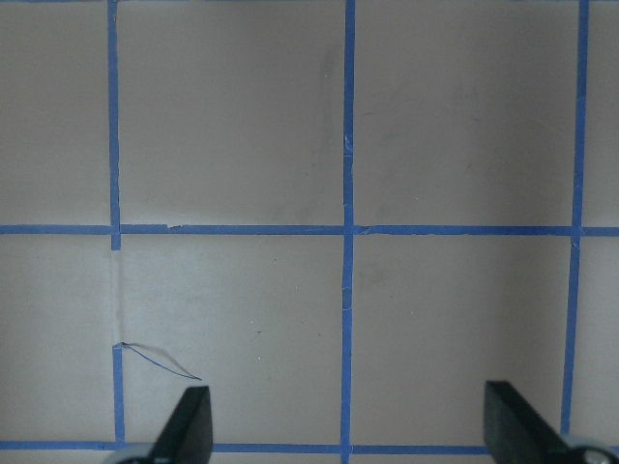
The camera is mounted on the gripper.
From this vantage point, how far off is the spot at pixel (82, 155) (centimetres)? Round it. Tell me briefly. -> The spot at pixel (82, 155) sits 47 centimetres from the camera.
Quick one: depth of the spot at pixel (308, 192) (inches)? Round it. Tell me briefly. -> From where the picture was taken, the spot at pixel (308, 192) is about 18 inches away.
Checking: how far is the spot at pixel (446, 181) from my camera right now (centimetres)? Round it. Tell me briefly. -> The spot at pixel (446, 181) has a depth from the camera of 47 centimetres.
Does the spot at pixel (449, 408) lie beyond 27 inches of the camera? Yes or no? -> no
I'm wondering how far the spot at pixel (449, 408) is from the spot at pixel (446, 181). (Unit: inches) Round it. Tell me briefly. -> From the spot at pixel (446, 181) to the spot at pixel (449, 408) it is 10 inches.
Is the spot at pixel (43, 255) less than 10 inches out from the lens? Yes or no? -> no
